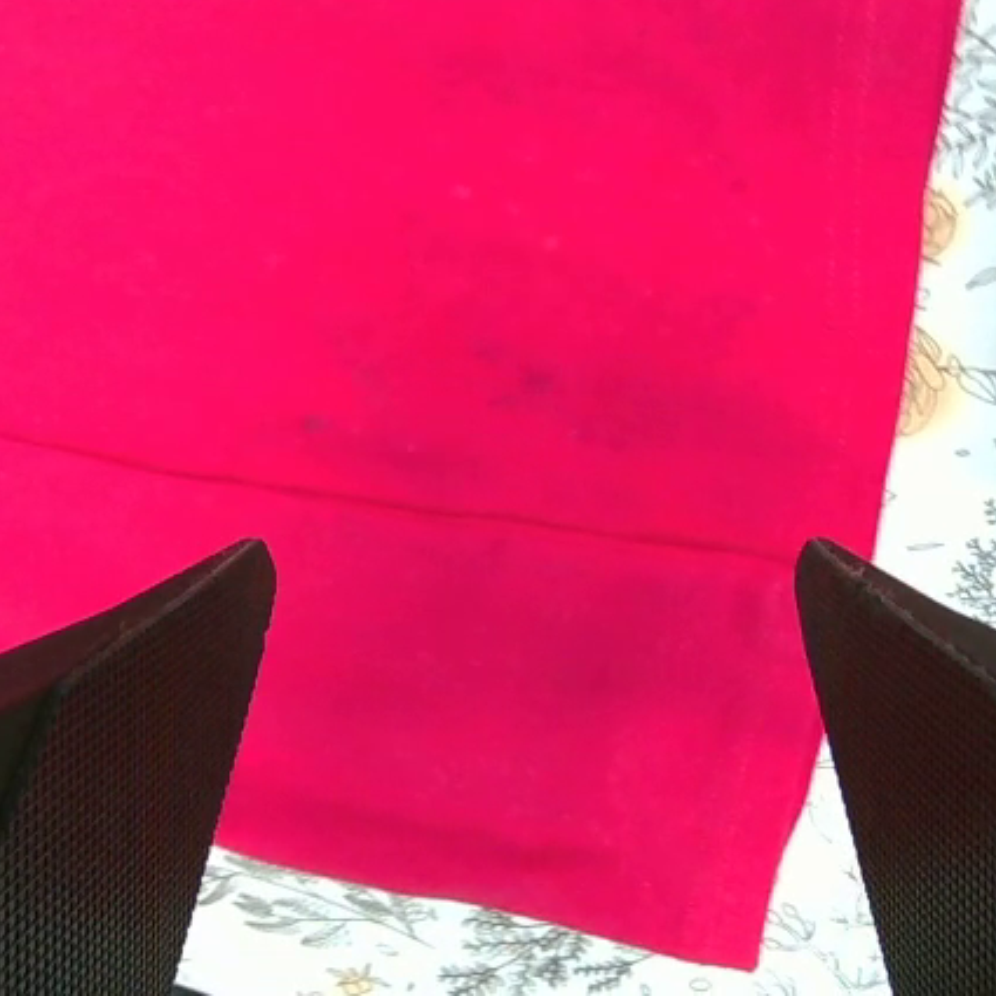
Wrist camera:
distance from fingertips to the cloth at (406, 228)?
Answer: 4.6 in
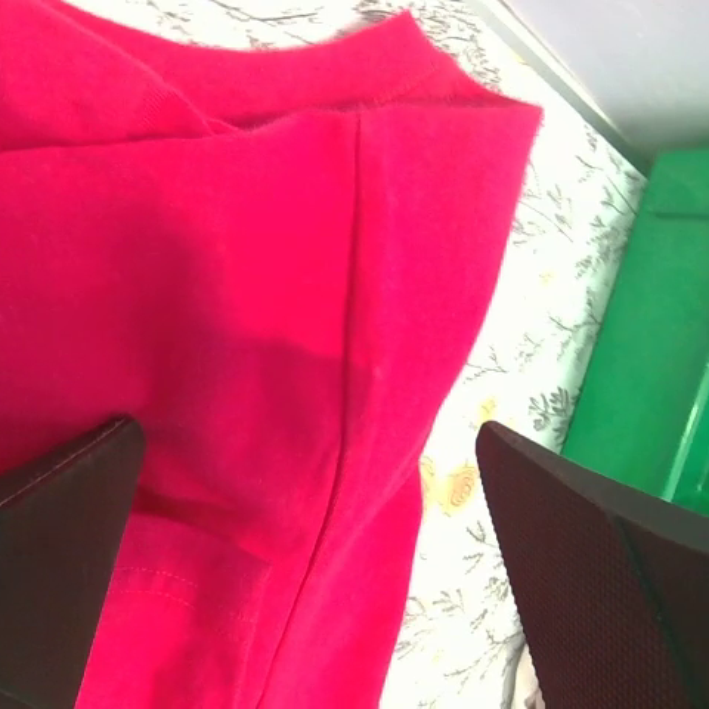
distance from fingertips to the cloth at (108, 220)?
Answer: 2.7 in
